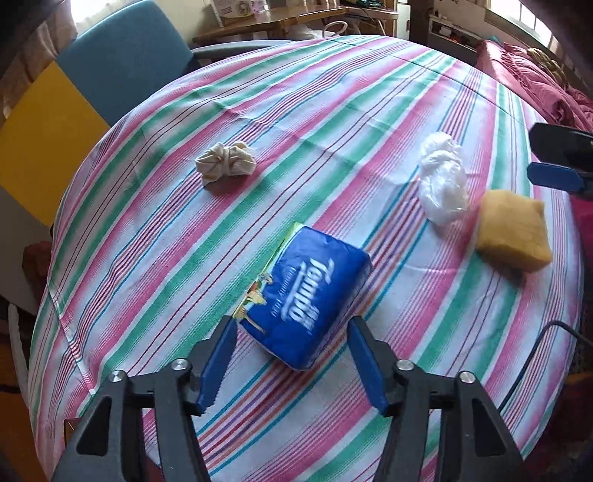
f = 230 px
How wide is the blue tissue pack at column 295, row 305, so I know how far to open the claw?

Approximately 5.1 cm

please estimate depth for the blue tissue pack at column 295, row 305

Approximately 11.4 cm

